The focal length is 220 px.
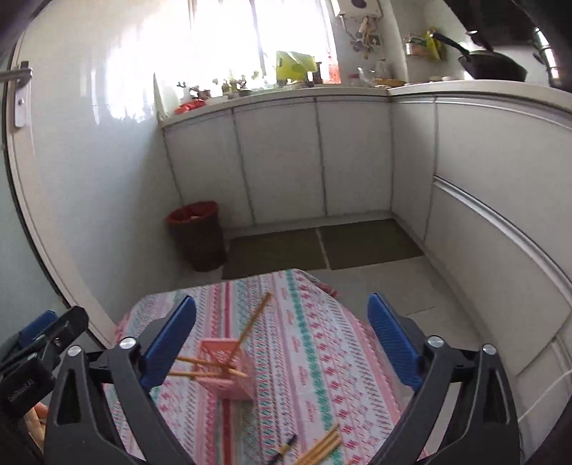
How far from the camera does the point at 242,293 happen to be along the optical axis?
1.652 ft

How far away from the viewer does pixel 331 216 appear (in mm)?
1200

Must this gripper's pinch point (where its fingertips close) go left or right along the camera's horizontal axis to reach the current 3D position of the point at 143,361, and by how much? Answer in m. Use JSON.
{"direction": "left", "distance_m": 0.052}

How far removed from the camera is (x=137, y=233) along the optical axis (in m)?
0.74

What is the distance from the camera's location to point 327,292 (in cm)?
57.5

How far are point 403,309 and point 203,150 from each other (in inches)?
44.57

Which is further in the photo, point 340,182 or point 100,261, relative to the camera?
point 340,182

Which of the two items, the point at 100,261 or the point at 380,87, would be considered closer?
the point at 100,261

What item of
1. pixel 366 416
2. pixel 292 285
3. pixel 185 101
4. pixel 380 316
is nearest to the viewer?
pixel 380 316

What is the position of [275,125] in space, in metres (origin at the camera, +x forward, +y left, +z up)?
(0.947, 0.031, 0.528)

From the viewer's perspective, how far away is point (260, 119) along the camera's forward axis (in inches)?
36.66

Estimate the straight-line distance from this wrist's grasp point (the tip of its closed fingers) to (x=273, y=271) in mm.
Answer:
873

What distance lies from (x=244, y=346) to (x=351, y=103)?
3.497ft

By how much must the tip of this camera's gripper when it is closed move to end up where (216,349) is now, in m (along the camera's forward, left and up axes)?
(0.170, 0.103, -0.137)

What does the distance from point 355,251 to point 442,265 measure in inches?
16.74

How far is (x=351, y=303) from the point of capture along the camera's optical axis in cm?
75.7

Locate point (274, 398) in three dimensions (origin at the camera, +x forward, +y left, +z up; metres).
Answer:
(0.287, 0.013, -0.262)

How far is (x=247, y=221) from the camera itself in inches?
47.79

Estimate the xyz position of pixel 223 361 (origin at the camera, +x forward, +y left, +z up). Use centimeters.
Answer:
(30.1, 9.3, -19.6)

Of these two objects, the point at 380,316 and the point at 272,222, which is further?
the point at 272,222

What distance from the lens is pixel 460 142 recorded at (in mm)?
478

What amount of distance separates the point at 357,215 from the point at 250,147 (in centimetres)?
68.4

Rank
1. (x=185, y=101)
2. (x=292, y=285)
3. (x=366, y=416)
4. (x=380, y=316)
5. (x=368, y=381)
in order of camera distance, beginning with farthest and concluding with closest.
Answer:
(x=185, y=101), (x=292, y=285), (x=368, y=381), (x=366, y=416), (x=380, y=316)

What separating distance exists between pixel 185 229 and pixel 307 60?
3.910 feet

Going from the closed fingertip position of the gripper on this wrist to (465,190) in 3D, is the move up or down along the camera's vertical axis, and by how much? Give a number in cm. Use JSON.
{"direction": "up", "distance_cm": 18.6}

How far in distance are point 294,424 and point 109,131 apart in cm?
98.0

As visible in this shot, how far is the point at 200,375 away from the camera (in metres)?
0.24
